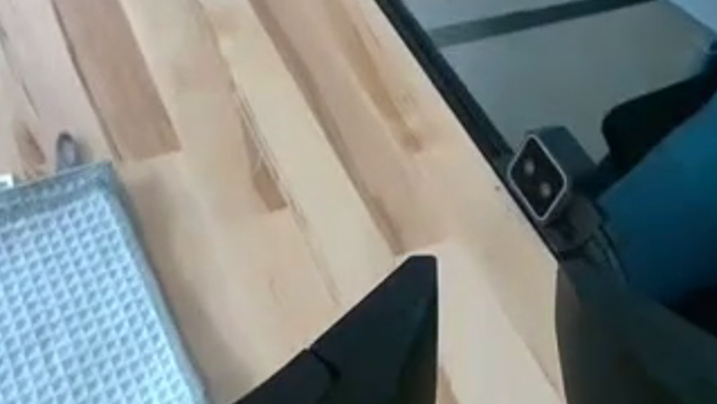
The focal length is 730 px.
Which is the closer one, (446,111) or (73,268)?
(73,268)

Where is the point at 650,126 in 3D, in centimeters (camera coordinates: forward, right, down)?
(104.7, 43.7, -11.3)

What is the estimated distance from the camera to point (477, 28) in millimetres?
2334

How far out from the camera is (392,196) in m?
0.493

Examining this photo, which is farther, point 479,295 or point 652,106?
point 652,106

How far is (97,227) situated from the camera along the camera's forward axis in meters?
0.431

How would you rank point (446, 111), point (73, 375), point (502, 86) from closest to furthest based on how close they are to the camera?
point (73, 375) < point (446, 111) < point (502, 86)

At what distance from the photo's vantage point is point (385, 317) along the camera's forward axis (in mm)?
83

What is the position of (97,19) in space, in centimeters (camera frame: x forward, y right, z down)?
(57.5, -19.7, -14.0)

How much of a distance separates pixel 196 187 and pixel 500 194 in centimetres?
20.3

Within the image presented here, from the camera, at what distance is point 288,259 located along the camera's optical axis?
45.2 centimetres

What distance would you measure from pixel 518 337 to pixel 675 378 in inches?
14.75

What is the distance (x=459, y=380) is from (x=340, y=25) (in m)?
0.326

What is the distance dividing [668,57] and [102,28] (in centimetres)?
221.1

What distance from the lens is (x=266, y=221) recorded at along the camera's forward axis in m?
0.469

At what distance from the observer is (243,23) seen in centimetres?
59.3

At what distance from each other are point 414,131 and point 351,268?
0.135m

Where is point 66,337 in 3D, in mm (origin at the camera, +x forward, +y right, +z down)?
(388, -146, 68)

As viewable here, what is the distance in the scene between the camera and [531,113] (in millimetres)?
2087

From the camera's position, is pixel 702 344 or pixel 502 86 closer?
pixel 702 344

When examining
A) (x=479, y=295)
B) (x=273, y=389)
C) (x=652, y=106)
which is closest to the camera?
(x=273, y=389)

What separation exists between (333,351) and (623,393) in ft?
0.103

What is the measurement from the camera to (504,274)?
1.510 feet
